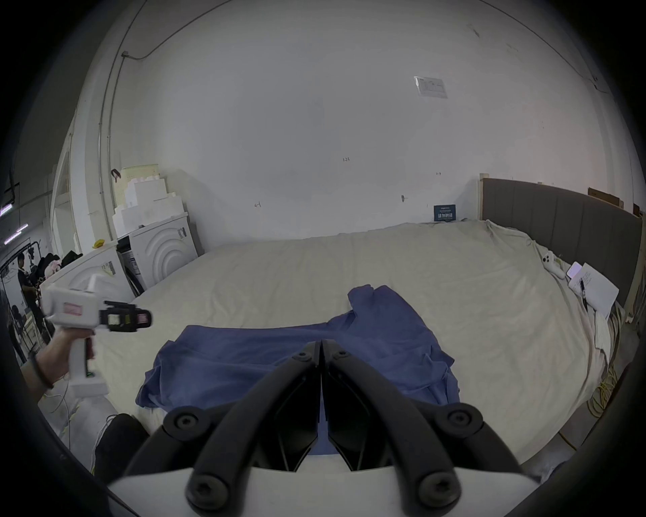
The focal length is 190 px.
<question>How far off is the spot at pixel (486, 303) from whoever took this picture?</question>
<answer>approximately 36.6 cm</answer>
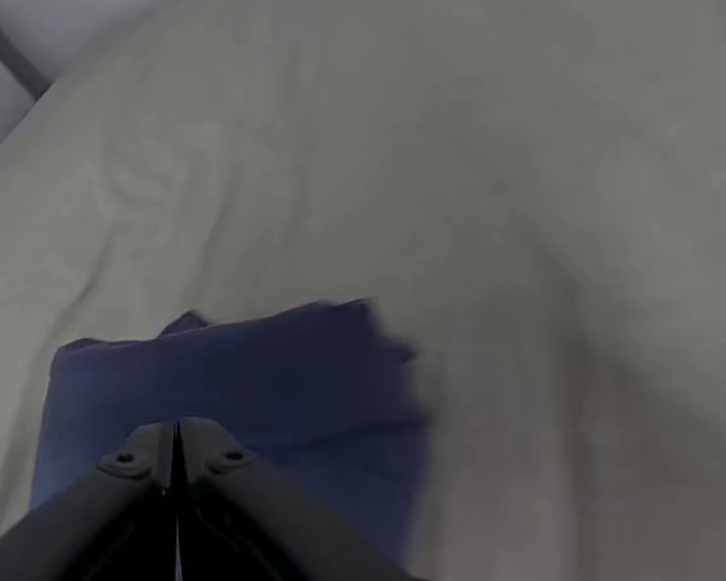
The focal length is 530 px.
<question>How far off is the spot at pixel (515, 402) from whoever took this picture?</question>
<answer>approximately 23.3 cm</answer>
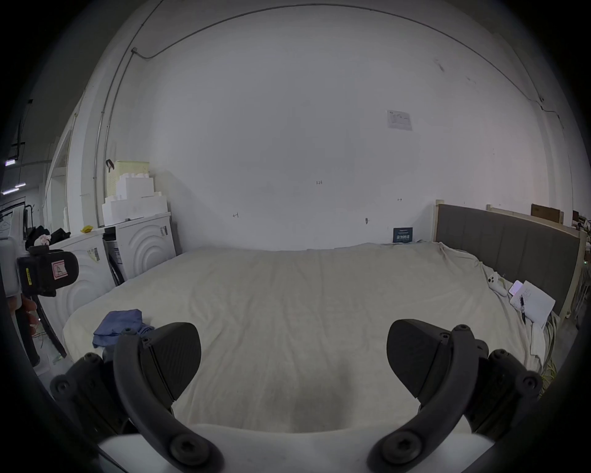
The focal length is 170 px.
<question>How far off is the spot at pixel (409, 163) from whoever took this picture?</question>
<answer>approximately 107.2 cm</answer>
